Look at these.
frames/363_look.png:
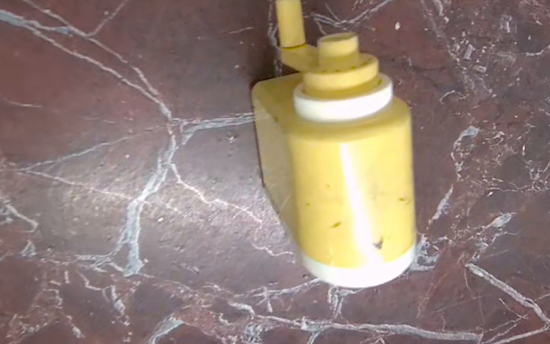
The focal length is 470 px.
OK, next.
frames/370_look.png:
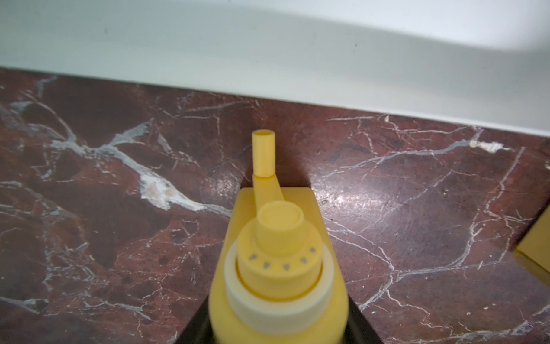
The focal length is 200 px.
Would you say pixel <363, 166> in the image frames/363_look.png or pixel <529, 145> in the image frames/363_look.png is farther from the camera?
pixel <529, 145> in the image frames/363_look.png
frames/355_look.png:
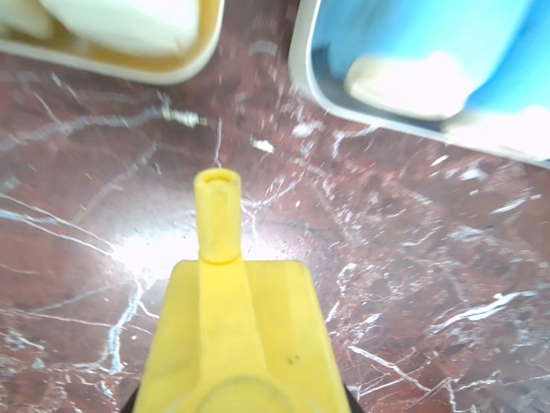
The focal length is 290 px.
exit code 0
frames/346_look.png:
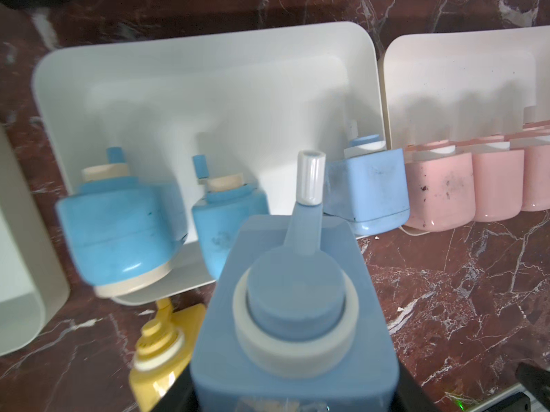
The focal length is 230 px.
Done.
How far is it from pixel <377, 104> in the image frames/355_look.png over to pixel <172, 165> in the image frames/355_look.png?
0.117 meters
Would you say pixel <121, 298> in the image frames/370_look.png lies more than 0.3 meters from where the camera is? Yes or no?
no
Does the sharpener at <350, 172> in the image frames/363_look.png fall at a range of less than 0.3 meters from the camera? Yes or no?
yes
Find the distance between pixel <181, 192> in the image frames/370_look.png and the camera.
0.127 meters
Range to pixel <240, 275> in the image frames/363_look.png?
0.266 meters
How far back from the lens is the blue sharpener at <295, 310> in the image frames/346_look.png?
0.055 meters
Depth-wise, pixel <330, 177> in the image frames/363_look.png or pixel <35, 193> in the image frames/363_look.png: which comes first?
pixel <330, 177> in the image frames/363_look.png
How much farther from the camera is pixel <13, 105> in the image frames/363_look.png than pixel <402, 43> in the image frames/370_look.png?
0.109 meters
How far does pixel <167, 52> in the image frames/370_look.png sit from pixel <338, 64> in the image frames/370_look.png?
0.079 meters
